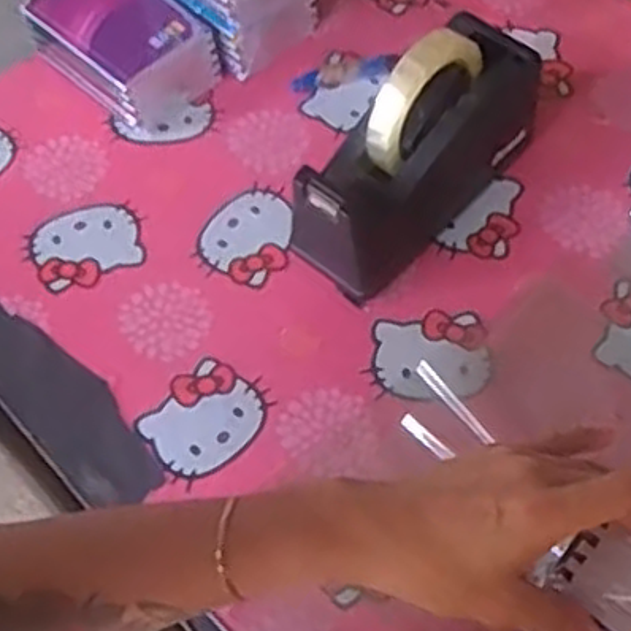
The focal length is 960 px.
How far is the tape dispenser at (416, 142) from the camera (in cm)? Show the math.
Edge pixels: (521, 42), (315, 270)
Real size ≈ 21.8 cm
Size in pixels = sqrt((521 - 315)^2 + (270 - 42)^2) = 307 px
Depth = focal length * real size / size in pixels = 960 * 21.8 / 307 = 68.2 cm
